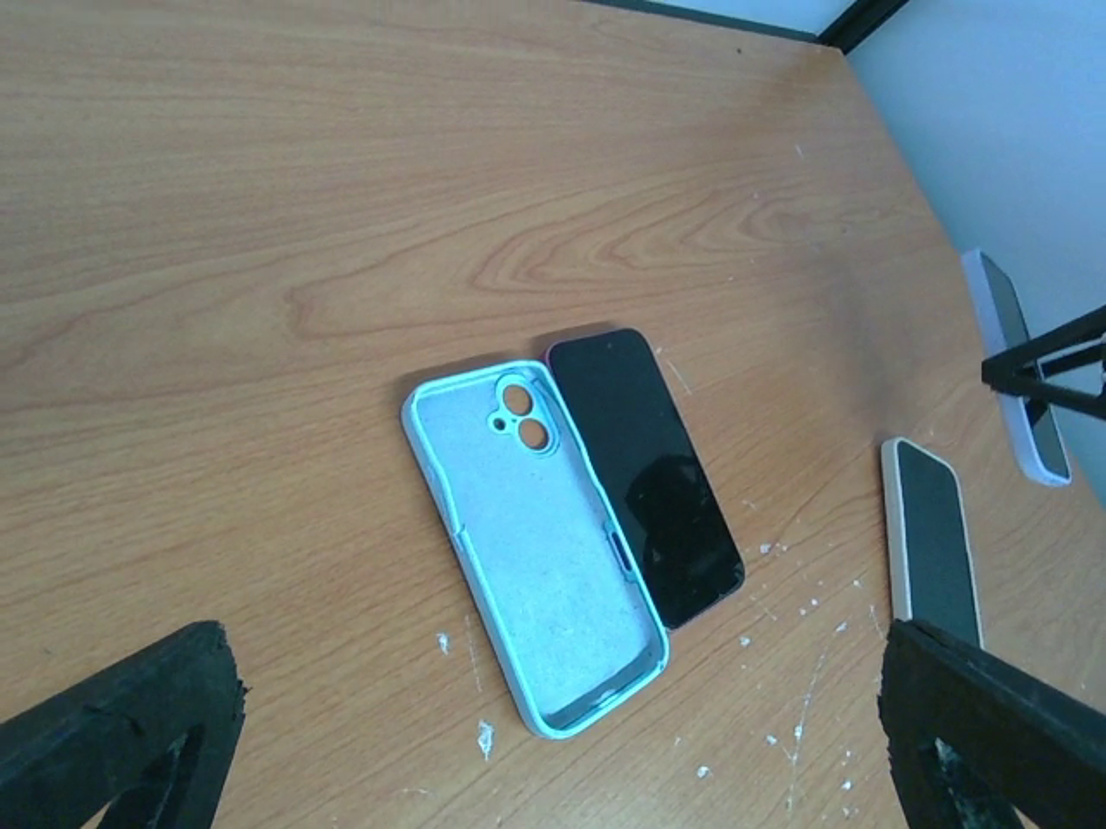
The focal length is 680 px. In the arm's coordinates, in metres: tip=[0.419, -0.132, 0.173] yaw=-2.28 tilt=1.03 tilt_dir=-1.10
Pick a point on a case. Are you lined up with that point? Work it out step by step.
Case: pixel (578, 638)
Spot straight below the gripper: (287, 718)
Gap right in the image ≈ 0.112 m
Gap up in the image ≈ 0.035 m
Image right, in the arm's axes = (cos(yaw), sin(yaw)) = (cos(-2.28), sin(-2.28)) = (-0.651, -0.759)
Image up, in the arm's axes = (-sin(yaw), cos(yaw)) = (0.759, -0.651)
Move = gap right · image right + gap up · image up = 0.112 · (-0.651, -0.759) + 0.035 · (0.759, -0.651) = (-0.046, -0.108) m
New position = tip + move = (0.419, -0.132) + (-0.046, -0.108) = (0.373, -0.240) m
Distance to move = √((-0.046)² + (-0.108)²) = 0.117 m
Lined up (within 0.02 m)? 0.117 ≥ 0.02, so no
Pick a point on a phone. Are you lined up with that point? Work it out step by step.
Phone: pixel (609, 375)
Spot straight below the gripper: (287, 718)
Gap right in the image ≈ 0.125 m
Gap up in the image ≈ 0.163 m
Image right, in the arm's axes = (cos(yaw), sin(yaw)) = (cos(-2.28), sin(-2.28)) = (-0.651, -0.759)
Image up, in the arm's axes = (-sin(yaw), cos(yaw)) = (0.759, -0.651)
Move = gap right · image right + gap up · image up = 0.125 · (-0.651, -0.759) + 0.163 · (0.759, -0.651) = (0.042, -0.201) m
New position = tip + move = (0.419, -0.132) + (0.042, -0.201) = (0.461, -0.333) m
Distance to move = √(0.042² + (-0.201)²) = 0.205 m
Lined up (within 0.02 m)? 0.205 ≥ 0.02, so no
